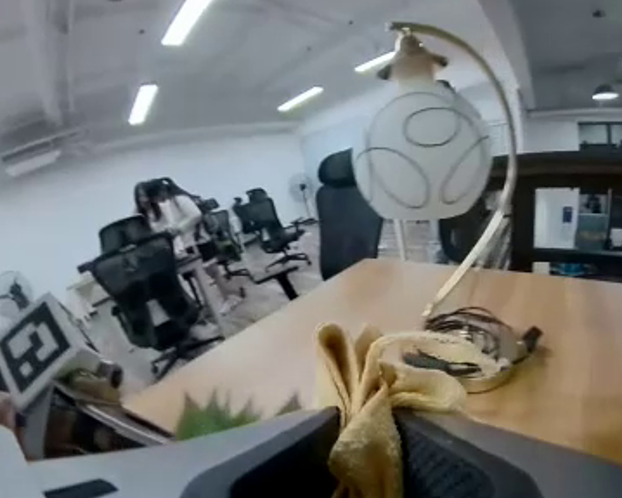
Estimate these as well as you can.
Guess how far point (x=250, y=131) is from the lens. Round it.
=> 5.6 meters.
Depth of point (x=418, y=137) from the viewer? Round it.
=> 0.2 meters.
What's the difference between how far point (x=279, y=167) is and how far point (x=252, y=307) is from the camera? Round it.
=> 3.4 meters.
